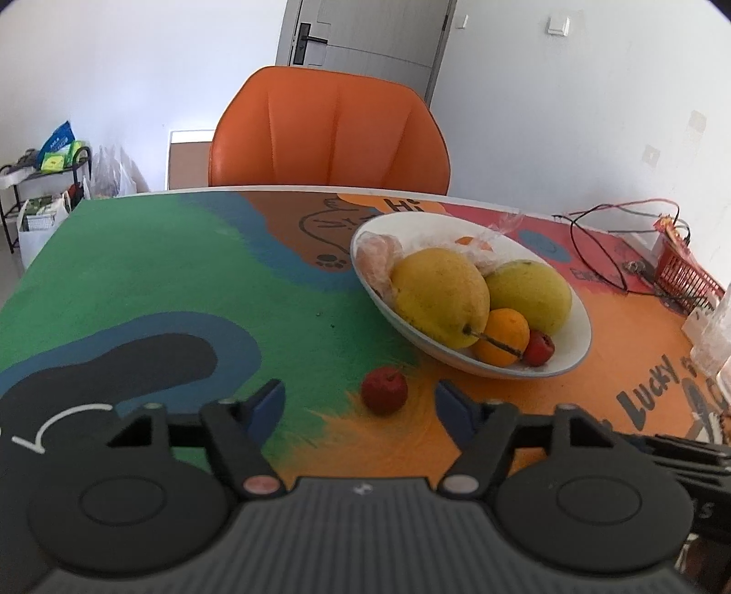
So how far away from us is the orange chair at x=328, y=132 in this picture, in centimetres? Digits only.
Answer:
63.1
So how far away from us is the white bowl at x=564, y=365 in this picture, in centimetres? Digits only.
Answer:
19.2
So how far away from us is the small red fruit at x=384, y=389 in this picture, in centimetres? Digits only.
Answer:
17.7
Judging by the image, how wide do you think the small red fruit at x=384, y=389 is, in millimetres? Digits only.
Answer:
27
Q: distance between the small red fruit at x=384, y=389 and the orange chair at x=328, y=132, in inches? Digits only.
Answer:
23.9
